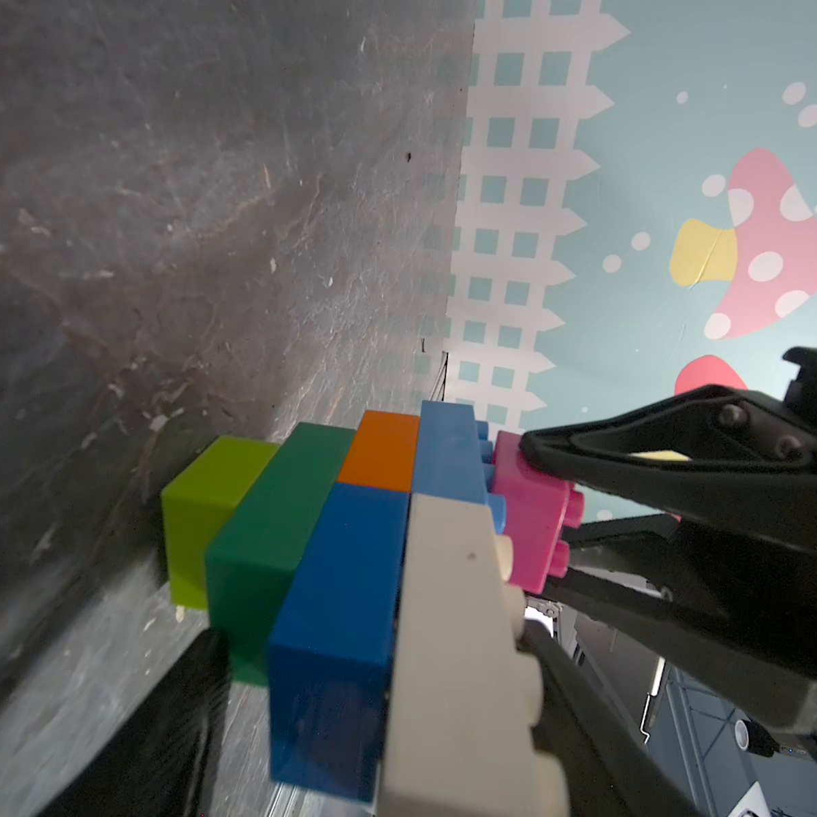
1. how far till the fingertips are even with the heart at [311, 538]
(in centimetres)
1.9 cm
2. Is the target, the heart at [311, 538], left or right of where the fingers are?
left
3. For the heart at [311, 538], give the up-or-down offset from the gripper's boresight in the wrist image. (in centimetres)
up by 1.3 cm
